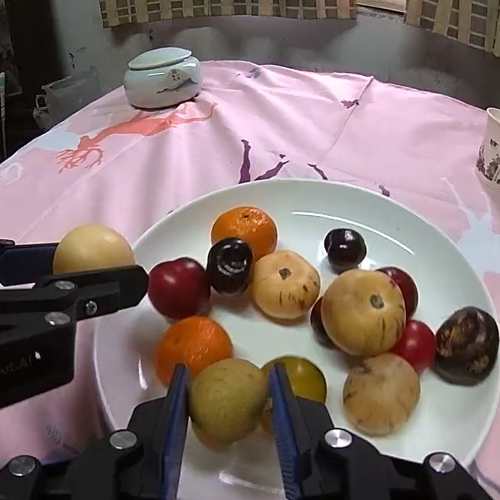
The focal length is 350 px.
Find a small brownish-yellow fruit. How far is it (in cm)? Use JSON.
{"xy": [285, 280], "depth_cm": 20.8}
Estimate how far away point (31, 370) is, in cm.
7.2
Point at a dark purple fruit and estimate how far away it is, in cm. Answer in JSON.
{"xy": [228, 267], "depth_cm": 20.5}
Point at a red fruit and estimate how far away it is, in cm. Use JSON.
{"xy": [178, 285], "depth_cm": 20.8}
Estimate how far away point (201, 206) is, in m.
0.267
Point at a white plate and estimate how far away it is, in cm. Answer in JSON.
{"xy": [235, 489], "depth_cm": 15.5}
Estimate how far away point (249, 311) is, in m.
0.231
